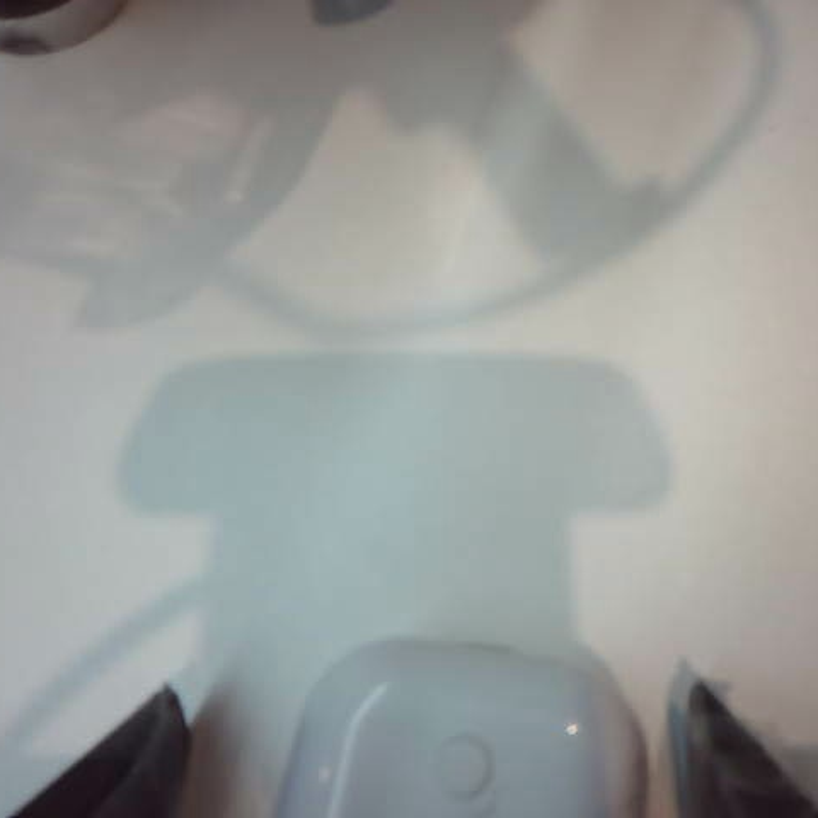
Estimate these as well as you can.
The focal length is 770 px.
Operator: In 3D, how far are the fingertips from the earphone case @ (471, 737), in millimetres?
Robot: 11
